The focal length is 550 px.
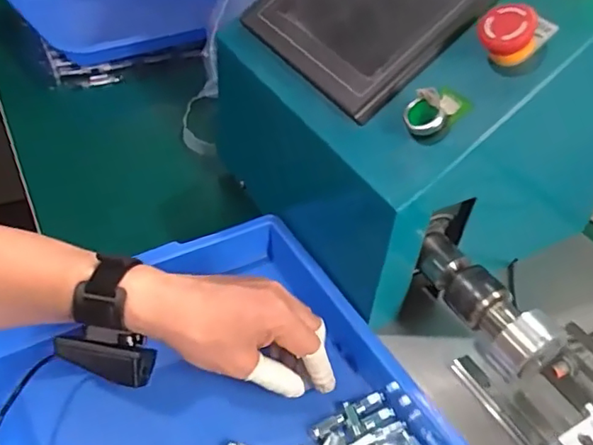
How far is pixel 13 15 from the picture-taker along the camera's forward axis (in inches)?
33.79

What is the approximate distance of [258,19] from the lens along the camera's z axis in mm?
533

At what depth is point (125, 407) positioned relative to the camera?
43.5 cm

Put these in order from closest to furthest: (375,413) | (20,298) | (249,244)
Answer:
(20,298), (375,413), (249,244)

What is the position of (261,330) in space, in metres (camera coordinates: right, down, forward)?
(-0.025, 0.077, 0.393)

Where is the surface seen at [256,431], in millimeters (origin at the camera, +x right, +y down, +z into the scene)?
(-31, 161, 422)

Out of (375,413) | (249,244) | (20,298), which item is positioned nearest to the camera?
(20,298)

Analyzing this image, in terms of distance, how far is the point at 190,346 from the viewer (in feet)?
1.29

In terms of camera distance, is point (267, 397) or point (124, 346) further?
point (267, 397)

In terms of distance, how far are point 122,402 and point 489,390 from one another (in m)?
0.29

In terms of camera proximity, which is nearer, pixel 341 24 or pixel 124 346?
pixel 124 346

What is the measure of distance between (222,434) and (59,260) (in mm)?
175

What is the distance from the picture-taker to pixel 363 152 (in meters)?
0.42

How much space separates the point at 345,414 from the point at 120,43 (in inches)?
23.49

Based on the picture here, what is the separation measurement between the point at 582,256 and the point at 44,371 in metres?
0.51

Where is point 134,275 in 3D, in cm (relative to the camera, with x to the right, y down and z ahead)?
(-11.6, 3.8, 39.7)

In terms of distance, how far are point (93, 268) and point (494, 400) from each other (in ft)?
1.03

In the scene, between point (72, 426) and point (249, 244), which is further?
point (249, 244)

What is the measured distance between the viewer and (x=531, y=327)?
37.3 centimetres

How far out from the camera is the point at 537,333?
370 millimetres

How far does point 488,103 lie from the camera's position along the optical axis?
15.23 inches

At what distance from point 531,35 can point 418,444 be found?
1.004 ft

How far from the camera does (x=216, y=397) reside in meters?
0.44
